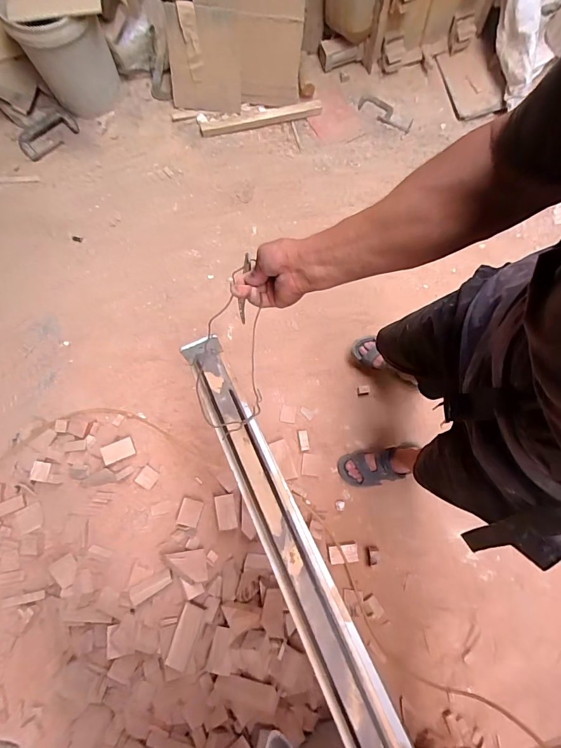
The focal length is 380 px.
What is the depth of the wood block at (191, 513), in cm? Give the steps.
Edges: (193, 499), (185, 527)
True size: about 9.1 cm
Size in pixels = sqrt((193 - 185)^2 + (527 - 499)^2) = 29 px
Distance from the camera = focal length * true size / size in pixels = 380 * 9.1 / 29 = 119.2 cm
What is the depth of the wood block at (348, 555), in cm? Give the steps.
Edges: (328, 556), (358, 552)
True size: about 9.2 cm
Size in pixels = sqrt((358 - 328)^2 + (556 - 552)^2) = 30 px
Distance from the camera = focal length * true size / size in pixels = 380 * 9.2 / 30 = 116.5 cm
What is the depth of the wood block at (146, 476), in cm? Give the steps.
Edges: (153, 469), (140, 487)
True size: about 6.9 cm
Size in pixels = sqrt((153 - 140)^2 + (487 - 469)^2) = 22 px
Distance from the camera = focal length * true size / size in pixels = 380 * 6.9 / 22 = 119.2 cm
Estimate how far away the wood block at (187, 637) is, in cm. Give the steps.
Edges: (198, 606), (172, 669)
True size: about 18.1 cm
Size in pixels = sqrt((198 - 172)^2 + (669 - 606)^2) = 68 px
Distance from the camera = focal length * true size / size in pixels = 380 * 18.1 / 68 = 101.1 cm
